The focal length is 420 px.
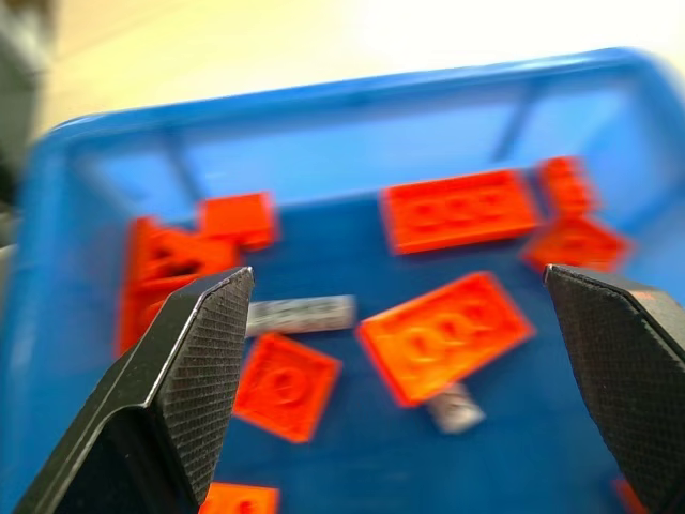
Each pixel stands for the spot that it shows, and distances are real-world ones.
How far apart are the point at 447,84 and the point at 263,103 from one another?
0.226ft

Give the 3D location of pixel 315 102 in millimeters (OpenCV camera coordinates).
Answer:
(-8, -57, 156)

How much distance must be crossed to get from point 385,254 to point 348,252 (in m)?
0.017

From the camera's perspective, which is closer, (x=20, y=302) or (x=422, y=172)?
(x=20, y=302)

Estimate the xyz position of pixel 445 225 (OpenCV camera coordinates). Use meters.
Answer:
(0.049, -0.014, 0.189)

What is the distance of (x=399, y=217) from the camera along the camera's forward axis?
0.191 m

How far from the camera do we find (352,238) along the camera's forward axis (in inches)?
7.72

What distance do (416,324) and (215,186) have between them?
0.106 m

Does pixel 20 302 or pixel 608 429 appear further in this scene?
pixel 20 302

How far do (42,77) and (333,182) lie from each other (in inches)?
7.02

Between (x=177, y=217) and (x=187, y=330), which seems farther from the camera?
(x=177, y=217)

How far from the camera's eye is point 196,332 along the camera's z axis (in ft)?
0.227

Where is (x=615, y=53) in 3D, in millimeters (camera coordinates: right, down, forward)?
(108, -79, 161)

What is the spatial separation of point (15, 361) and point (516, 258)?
18.4 centimetres

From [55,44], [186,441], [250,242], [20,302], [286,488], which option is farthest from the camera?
[55,44]

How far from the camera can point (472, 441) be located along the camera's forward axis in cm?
15.3

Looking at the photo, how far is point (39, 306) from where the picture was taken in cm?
12.1

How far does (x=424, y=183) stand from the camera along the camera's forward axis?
194 mm

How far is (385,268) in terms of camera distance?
0.189 meters

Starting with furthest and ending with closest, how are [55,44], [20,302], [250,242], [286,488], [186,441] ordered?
[55,44], [250,242], [286,488], [20,302], [186,441]

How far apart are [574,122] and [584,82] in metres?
0.023

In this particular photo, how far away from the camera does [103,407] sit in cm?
5.6

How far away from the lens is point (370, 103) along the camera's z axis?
6.32 inches
